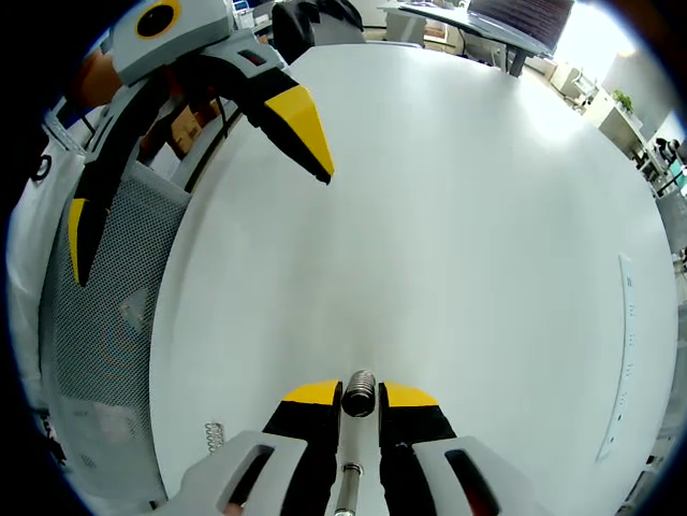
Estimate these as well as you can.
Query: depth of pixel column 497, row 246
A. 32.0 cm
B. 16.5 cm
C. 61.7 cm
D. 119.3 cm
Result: B
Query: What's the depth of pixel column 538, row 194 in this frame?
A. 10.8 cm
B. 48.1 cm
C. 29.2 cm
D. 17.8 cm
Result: D
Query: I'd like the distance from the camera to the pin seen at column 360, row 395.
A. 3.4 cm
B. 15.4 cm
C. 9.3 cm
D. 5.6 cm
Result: C
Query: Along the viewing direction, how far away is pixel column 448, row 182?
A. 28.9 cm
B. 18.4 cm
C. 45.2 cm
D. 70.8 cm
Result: B
